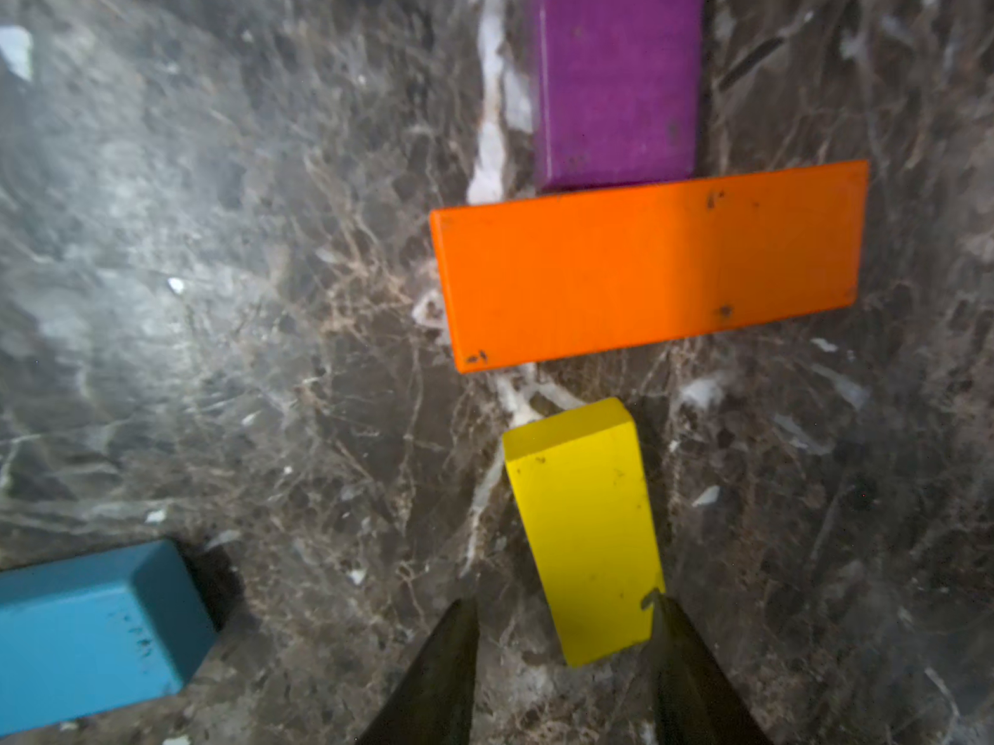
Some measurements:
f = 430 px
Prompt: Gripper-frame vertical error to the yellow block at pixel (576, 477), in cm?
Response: up: 2.6

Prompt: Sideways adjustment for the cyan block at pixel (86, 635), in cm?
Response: left: 9.5

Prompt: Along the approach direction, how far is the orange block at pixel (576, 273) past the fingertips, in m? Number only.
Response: 0.019

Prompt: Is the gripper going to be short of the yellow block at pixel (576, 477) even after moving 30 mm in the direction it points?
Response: no

